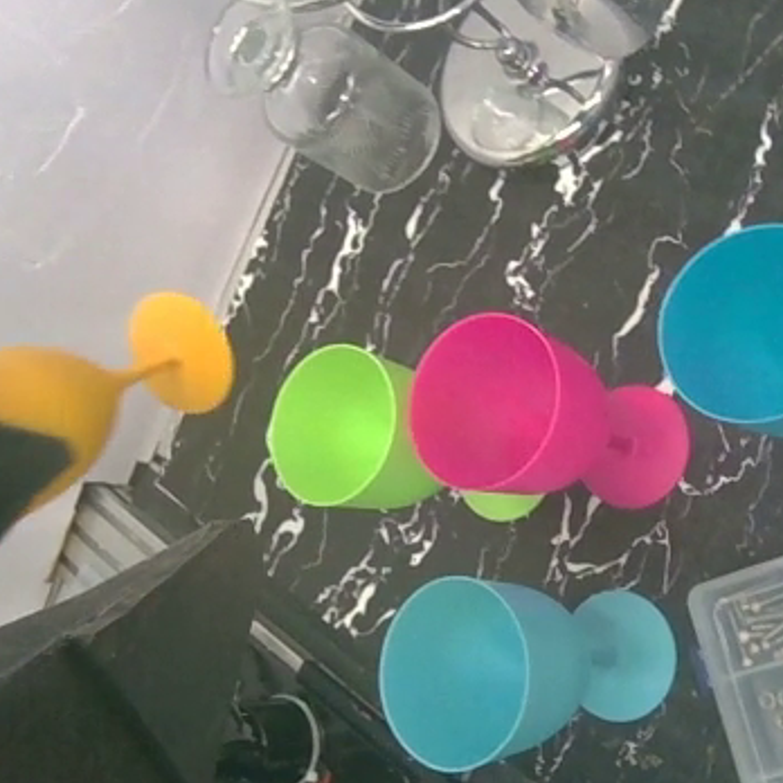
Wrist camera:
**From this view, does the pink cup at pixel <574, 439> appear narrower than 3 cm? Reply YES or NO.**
NO.

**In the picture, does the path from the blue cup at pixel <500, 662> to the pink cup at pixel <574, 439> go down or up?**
Up.

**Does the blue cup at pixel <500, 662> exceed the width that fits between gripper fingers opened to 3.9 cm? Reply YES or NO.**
YES.

